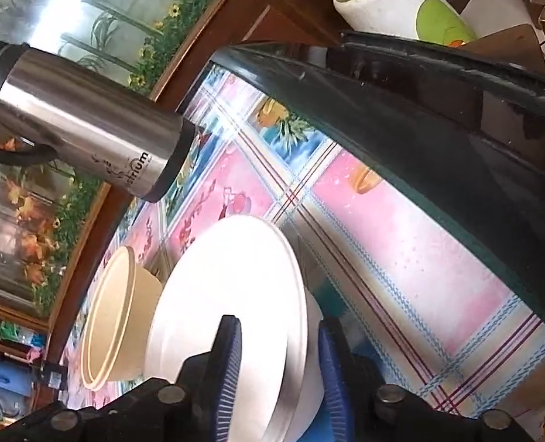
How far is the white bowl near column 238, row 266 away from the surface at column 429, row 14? ~39.4 inches
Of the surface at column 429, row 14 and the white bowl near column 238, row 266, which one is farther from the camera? The surface at column 429, row 14
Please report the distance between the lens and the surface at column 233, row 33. ~43.5 inches
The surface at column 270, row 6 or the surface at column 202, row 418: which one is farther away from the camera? The surface at column 270, row 6
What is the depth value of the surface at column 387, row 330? ~5.2 inches
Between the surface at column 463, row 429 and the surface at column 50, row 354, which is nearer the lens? The surface at column 463, row 429
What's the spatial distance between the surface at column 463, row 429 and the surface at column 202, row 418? ~2.4 inches
